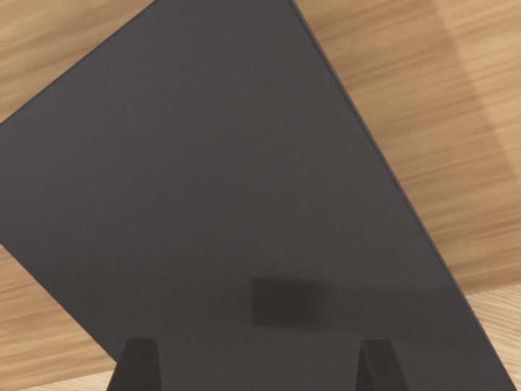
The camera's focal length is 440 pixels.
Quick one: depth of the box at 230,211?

0.150 metres

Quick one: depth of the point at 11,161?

0.150 metres

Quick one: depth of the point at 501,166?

0.194 metres

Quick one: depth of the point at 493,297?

0.225 metres

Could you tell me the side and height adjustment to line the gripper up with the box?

left: 0.010 metres, then up: 0.036 metres

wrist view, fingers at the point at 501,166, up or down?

up

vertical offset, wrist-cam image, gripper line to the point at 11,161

up: 0.052 metres

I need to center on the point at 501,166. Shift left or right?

right

